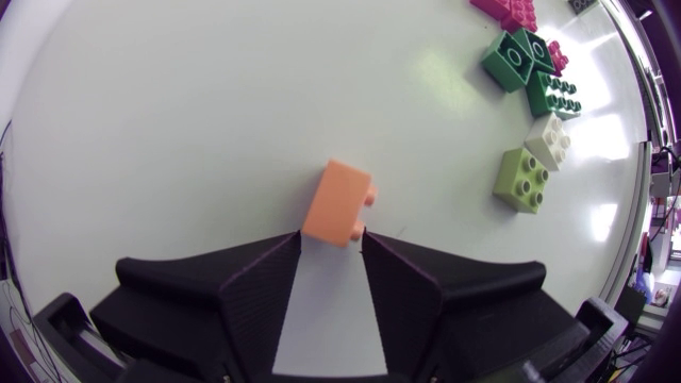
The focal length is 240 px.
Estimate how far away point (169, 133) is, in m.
0.124
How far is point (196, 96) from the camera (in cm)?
12.6
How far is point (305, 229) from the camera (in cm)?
9.3
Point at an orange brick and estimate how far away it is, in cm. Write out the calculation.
Position in the image: (339, 202)
Opposite edges: (327, 242), (355, 168)
Apparent span = sqrt((355 - 327)**2 + (242 - 168)**2) = 79 px
True span ~ 3.1 cm
Depth = focal length * true span / apparent span = 240 * 3.1 / 79 = 9.4 cm
